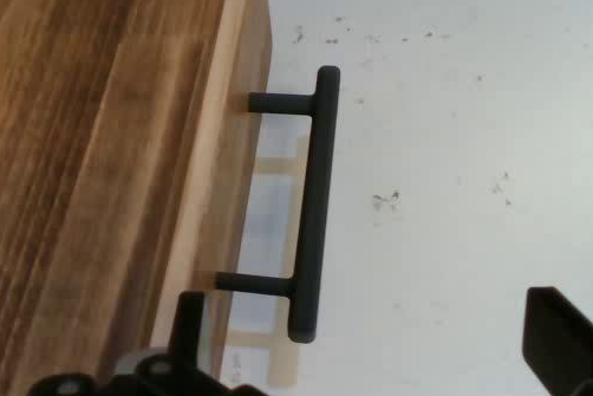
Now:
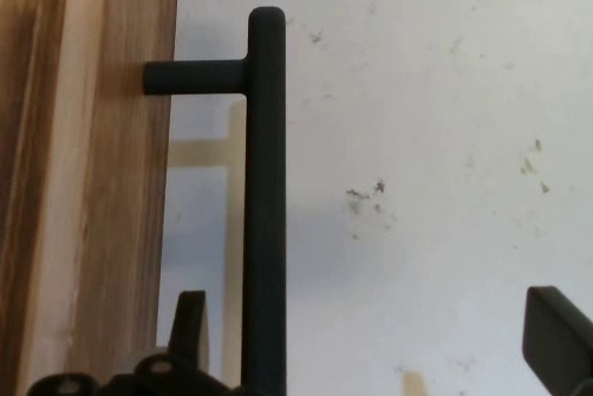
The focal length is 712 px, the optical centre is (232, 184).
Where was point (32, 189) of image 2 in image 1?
[194, 131]
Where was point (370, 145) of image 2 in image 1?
[391, 169]
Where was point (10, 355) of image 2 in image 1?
[177, 208]
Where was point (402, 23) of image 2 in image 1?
[420, 95]
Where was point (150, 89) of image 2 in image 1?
[252, 107]
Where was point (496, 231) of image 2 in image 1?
[472, 227]
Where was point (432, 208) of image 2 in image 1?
[430, 210]
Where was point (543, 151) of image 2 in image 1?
[509, 181]
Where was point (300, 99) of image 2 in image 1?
[346, 138]
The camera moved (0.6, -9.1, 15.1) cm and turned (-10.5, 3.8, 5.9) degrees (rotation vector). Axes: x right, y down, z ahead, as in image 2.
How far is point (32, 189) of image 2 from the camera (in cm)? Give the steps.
Match in image 1: (194, 131)
Lens distortion: small
With the camera's turn undone = (194, 131) rotated by (10.5, -3.8, -5.9) degrees = (132, 3)
Disparity in y = 3 - 189 = -186 px
Pixels from centre = 3 - 184 = -181 px
Depth = (focal length * move down - pixels from centre * move ahead) / disparity = (712 * (-9.1) - (-181) * 15.1) / (-186) = (-6479.2 - (-2733.1)) / (-186) = -3746.1 / (-186) = 20.1 cm
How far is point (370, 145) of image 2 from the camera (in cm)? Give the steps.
Match in image 1: (391, 169)
Lens distortion: small
With the camera's turn undone = (391, 169) rotated by (10.5, -3.8, -5.9) degrees = (336, 23)
Disparity in y = 23 - 145 = -122 px
Pixels from centre = 23 - 184 = -161 px
Depth = (focal length * move down - pixels from centre * move ahead) / disparity = (712 * (-9.1) - (-161) * 15.1) / (-122) = (-6479.2 - (-2431.1)) / (-122) = -4048.1 / (-122) = 33.2 cm
